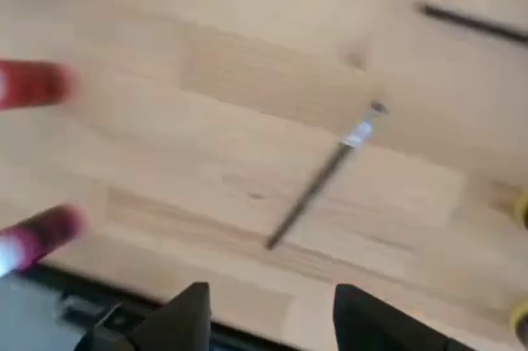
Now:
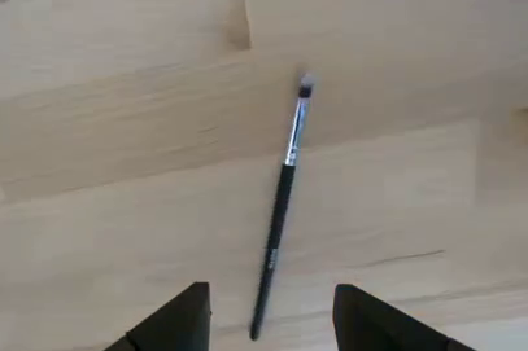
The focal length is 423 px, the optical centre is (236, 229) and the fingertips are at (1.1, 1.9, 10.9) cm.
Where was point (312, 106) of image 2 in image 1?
[382, 120]
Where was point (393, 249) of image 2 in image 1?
[386, 233]
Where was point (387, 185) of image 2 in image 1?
[400, 188]
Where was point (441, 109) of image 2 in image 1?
[449, 156]
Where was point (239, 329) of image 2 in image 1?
[259, 236]
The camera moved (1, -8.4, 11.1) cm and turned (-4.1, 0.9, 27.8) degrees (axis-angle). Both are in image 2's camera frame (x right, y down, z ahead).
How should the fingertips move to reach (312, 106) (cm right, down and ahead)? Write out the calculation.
Match in image 1: (382, 120)
Lens distortion: small
With the camera's turn undone = (382, 120) rotated by (4.1, -0.9, -27.8) degrees = (302, 33)
Disparity in y = 33 - 106 = -73 px
Pixels from centre = 33 - 229 = -196 px
Depth = (focal length * move down - pixels from centre * move ahead) / disparity = (423 * (-8.4) - (-196) * 11.1) / (-73) = (-3553.2 - (-2175.6)) / (-73) = -1377.6 / (-73) = 18.9 cm
Right of the camera = (x - centre x) * depth / focal length = (312 - 236) * 18.9 / 423 = 3.4 cm
Down from the camera = (y - centre y) * depth / focal length = (106 - 229) * 18.9 / 423 = -5.5 cm
From the fingertips = (right, down, depth) - fingertips = (3.4, -5.5, 18.9) - (1.1, 1.9, 10.9) = (2.3, -7.4, 8.0) cm
Between the fingers? no
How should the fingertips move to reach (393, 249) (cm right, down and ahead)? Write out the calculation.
Match in image 1: (386, 233)
Lens distortion: small
With the camera's turn undone = (386, 233) rotated by (4.1, -0.9, -27.8) degrees = (357, 135)
Disparity in y = 135 - 249 = -114 px
Pixels from centre = 135 - 229 = -94 px
Depth = (focal length * move down - pixels from centre * move ahead) / disparity = (423 * (-8.4) - (-94) * 11.1) / (-114) = (-3553.2 - (-1043.4)) / (-114) = -2509.8 / (-114) = 22.0 cm
Right of the camera = (x - centre x) * depth / focal length = (393 - 236) * 22.0 / 423 = 8.2 cm
Down from the camera = (y - centre y) * depth / focal length = (249 - 229) * 22.0 / 423 = 1.0 cm
From the fingertips = (right, down, depth) - fingertips = (8.2, 1.0, 22.0) - (1.1, 1.9, 10.9) = (7.1, -0.9, 11.1) cm
Between the fingers? no
